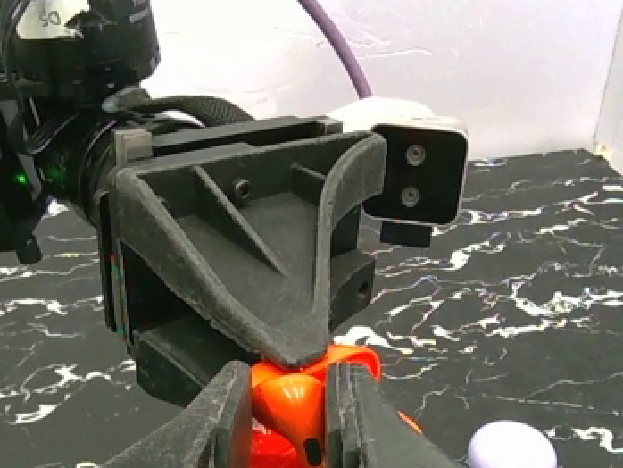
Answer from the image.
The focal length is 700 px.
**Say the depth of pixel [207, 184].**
206 mm from the camera.

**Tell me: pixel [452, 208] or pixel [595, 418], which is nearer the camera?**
Pixel [452, 208] is in front.

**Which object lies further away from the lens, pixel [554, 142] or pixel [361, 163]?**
Pixel [554, 142] is more distant.

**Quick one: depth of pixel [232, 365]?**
135 mm.

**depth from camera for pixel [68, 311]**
Its depth is about 531 mm.

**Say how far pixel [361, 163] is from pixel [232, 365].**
The distance is about 121 mm.

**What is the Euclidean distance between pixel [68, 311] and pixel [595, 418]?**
Close to 381 mm.

